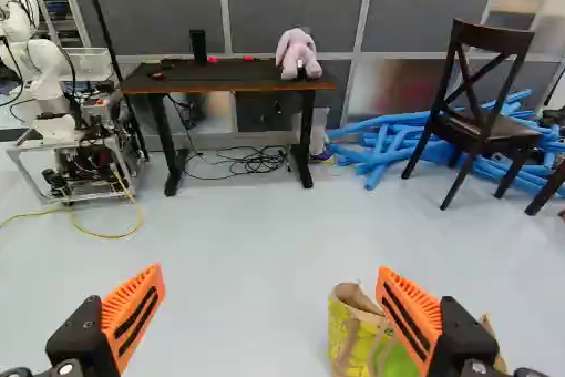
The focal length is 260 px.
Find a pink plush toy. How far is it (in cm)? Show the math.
Pixel: (297, 52)
Edge pixels: (296, 28), (299, 75)
Apparent size = sqrt((299 - 296)^2 + (75 - 28)^2) = 47 px
Real size ≈ 24.2 cm
Distance = focal length * real size / apparent size = 260 * 24.2 / 47 = 133.9 cm
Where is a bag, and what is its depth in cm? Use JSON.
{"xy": [352, 350], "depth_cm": 84.0}
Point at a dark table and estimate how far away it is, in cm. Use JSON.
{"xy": [216, 79], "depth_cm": 134.5}
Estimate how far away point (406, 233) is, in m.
1.424
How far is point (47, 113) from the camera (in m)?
1.301
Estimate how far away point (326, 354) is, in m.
0.960
